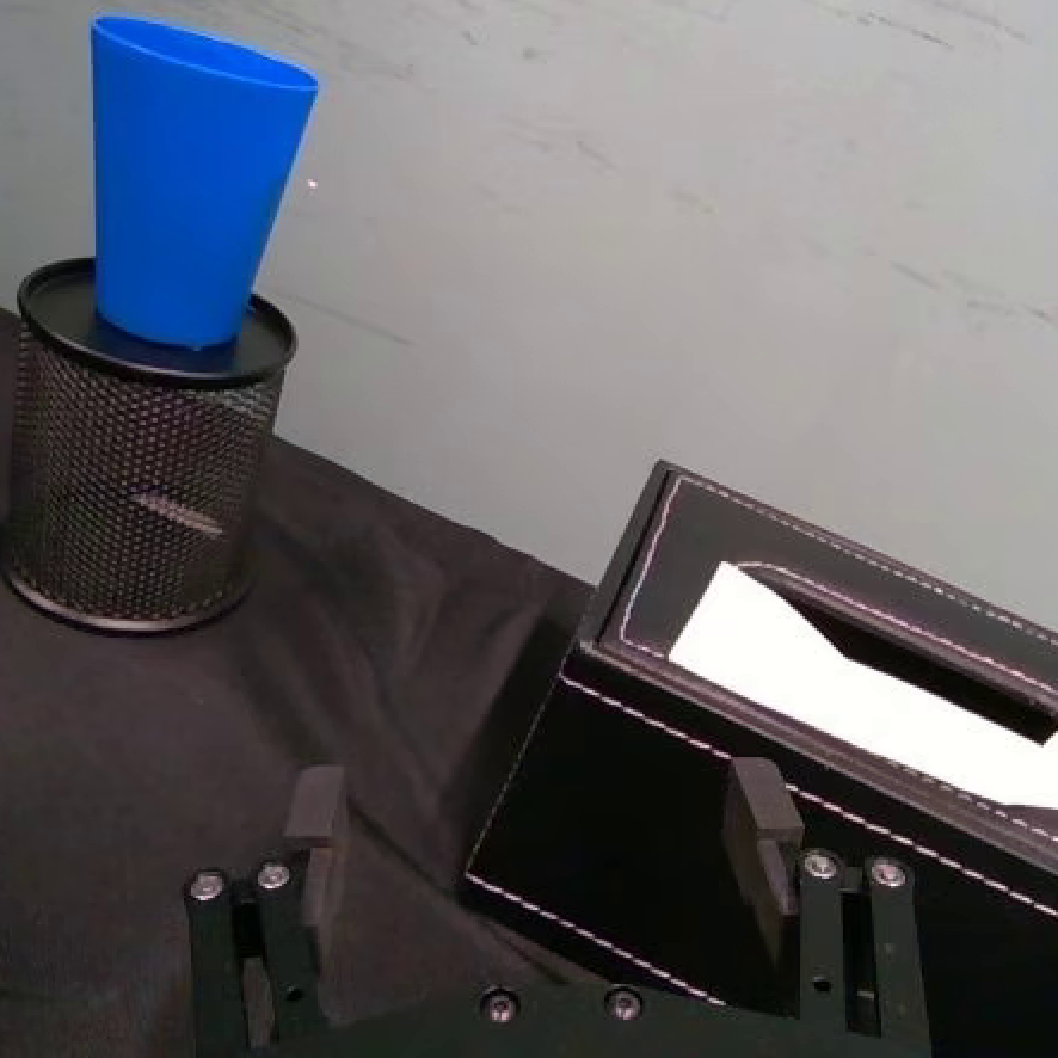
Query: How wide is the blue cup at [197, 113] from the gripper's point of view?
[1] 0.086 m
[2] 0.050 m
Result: [2] 0.050 m
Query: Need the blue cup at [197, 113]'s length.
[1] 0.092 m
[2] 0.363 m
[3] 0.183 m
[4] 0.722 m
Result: [1] 0.092 m
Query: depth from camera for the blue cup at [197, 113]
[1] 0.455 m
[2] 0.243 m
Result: [2] 0.243 m
